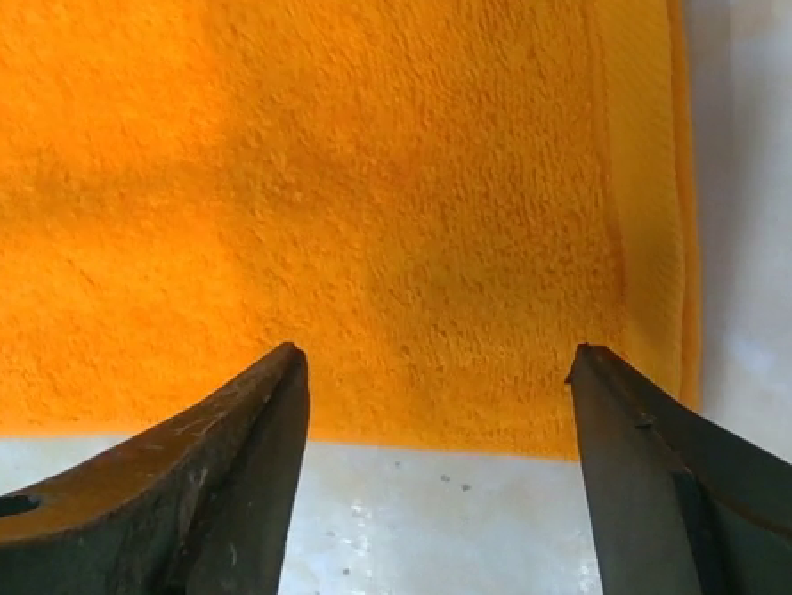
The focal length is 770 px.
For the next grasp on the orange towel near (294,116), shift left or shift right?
Should be left.
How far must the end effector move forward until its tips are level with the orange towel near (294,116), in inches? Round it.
2 in from the fingertips.
